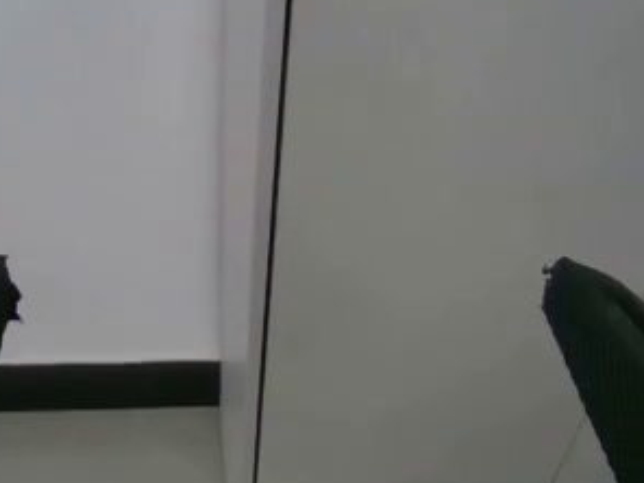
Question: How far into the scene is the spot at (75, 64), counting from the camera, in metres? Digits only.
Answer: 0.573

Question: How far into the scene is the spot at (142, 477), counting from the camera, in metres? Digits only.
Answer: 0.703

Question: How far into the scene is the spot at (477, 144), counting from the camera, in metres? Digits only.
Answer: 0.379

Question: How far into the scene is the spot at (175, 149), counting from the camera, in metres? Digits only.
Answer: 0.624

